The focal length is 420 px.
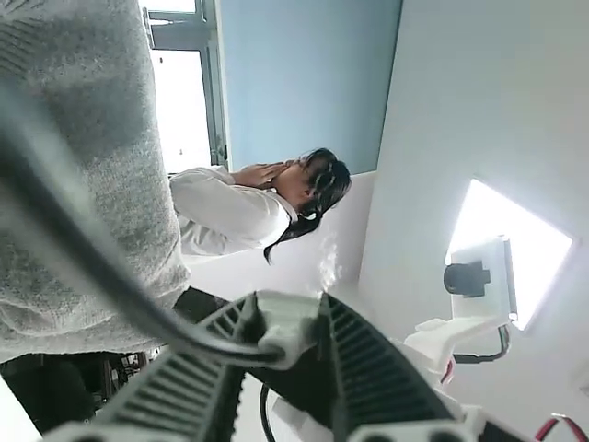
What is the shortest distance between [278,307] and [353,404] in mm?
45

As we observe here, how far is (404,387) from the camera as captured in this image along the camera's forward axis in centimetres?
8.9

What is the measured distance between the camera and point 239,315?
0.380 feet

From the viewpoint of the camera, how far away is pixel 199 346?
0.10 metres

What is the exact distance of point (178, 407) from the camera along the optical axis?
0.274 ft

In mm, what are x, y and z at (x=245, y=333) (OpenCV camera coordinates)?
(-11, 31, 111)

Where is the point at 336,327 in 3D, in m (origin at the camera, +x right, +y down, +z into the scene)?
(0.013, 0.029, 0.110)

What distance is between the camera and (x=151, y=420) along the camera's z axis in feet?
0.26

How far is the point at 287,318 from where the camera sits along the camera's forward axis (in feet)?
0.41

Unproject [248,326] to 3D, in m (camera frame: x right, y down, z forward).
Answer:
(-0.010, 0.030, 0.114)

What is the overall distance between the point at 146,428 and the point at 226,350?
2.6 cm

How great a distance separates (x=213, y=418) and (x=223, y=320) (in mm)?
30

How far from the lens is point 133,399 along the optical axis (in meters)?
0.08

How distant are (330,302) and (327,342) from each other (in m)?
0.01

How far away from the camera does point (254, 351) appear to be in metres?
0.11

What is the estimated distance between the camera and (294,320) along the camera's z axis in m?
0.12
